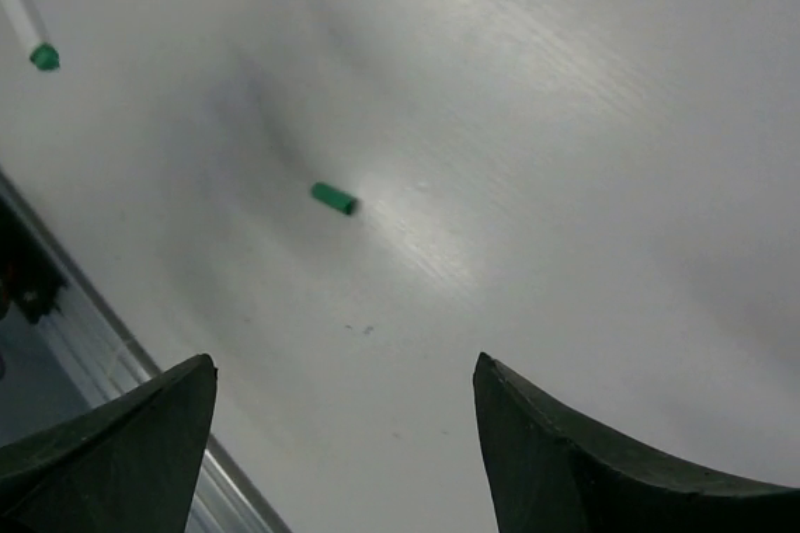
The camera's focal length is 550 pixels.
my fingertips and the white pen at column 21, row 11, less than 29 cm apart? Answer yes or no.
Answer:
Yes.
